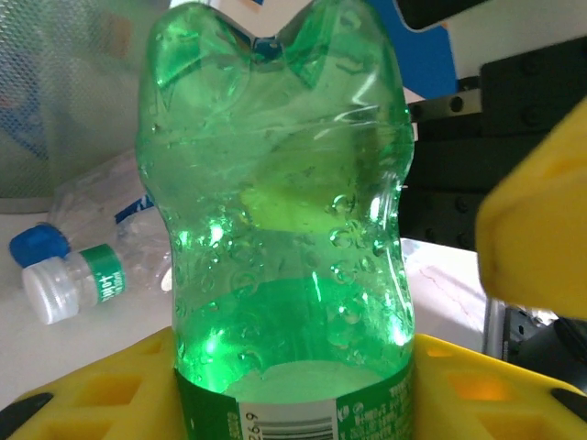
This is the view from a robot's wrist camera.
(1) Please verify whether the lens is less than 0.12 m from the white-capped bottle at pixel [78, 280]. Return a boolean.
Solution: false
(2) Which is nearer to us in this shot, point [104, 98] or the blue-capped bottle at pixel [38, 246]? Reply in plain English.
Solution: The blue-capped bottle at pixel [38, 246], by the look of it.
(3) Give the depth of point [537, 402] relative to the camera. Reply in plain English.
Solution: Roughly 0.060 m from the viewpoint.
(4) Which of these is closer to the viewer: point [109, 71] or point [253, 166]? Reply in plain English.
Solution: Should be point [253, 166].
